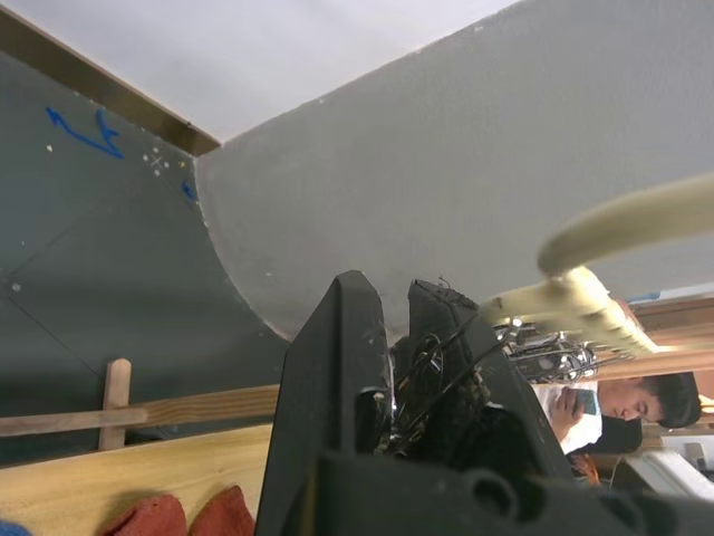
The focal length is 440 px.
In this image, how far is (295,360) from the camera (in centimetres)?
7.4

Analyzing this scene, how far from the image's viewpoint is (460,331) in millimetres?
75

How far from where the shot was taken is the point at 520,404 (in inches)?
2.51

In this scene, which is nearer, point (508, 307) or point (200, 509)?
point (508, 307)

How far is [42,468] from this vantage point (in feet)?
0.728

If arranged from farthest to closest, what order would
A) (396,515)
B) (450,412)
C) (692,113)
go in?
(692,113) → (450,412) → (396,515)

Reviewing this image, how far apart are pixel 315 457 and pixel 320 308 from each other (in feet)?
0.088

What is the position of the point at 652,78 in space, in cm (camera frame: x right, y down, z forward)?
(42.3, -27.6, 61.6)

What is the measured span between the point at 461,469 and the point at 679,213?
2.19 inches

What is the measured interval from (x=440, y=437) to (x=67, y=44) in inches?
41.36

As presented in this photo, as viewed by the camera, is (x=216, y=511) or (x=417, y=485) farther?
(x=216, y=511)

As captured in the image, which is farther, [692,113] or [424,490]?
[692,113]

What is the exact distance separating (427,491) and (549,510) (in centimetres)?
1.5

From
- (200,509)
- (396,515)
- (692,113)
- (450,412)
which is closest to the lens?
(396,515)

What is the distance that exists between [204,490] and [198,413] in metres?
0.402

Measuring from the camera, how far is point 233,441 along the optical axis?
0.314 m

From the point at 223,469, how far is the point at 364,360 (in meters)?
0.277

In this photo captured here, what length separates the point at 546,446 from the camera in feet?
0.200

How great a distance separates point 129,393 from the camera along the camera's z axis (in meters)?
0.961

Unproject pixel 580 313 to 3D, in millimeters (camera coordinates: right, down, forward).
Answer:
(47, 9, 91)

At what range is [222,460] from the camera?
0.301 m

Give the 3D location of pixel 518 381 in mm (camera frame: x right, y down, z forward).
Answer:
(25, 17, 68)

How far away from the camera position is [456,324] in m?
0.077
